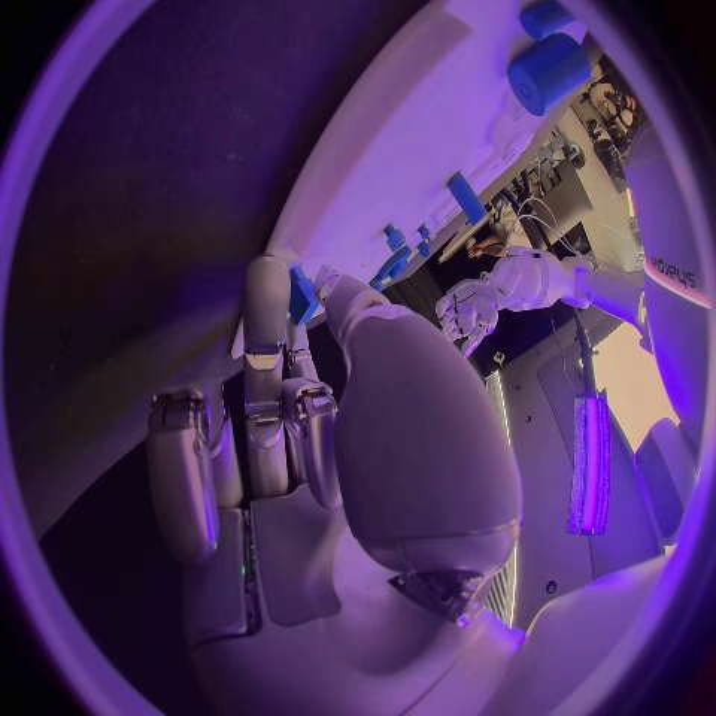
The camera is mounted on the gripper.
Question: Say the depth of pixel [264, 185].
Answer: Approx. 2.5 in

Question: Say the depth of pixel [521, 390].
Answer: Approx. 82.8 in

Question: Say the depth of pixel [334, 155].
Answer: Approx. 2.5 in

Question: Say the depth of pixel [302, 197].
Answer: Approx. 3.0 in

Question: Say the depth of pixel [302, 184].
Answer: Approx. 2.8 in

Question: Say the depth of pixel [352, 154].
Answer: Approx. 2.4 in

